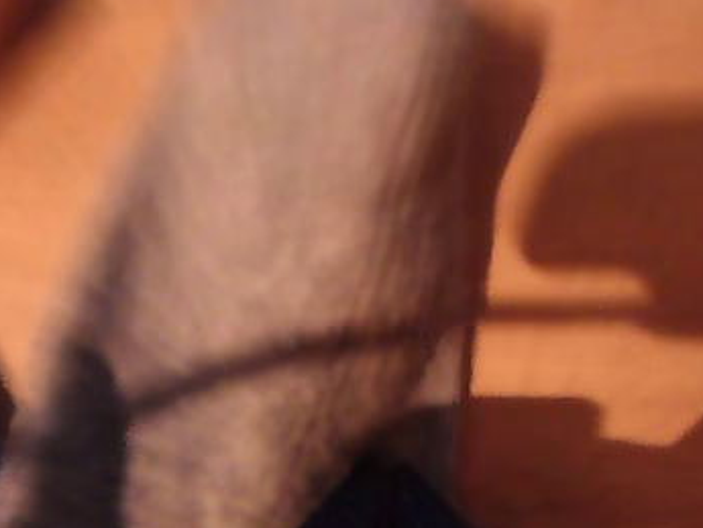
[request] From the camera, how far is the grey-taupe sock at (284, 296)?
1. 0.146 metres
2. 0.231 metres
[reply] 1
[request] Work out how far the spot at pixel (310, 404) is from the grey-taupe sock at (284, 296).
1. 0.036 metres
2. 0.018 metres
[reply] 2
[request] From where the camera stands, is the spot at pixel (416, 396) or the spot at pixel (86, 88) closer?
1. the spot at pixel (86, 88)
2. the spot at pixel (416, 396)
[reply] 2
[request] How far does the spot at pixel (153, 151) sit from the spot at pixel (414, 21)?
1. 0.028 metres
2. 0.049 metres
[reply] 2
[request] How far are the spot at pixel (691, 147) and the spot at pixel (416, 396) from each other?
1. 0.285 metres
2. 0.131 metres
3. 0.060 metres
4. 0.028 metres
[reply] 3
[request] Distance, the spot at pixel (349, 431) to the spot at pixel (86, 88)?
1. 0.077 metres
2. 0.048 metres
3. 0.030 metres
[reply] 1
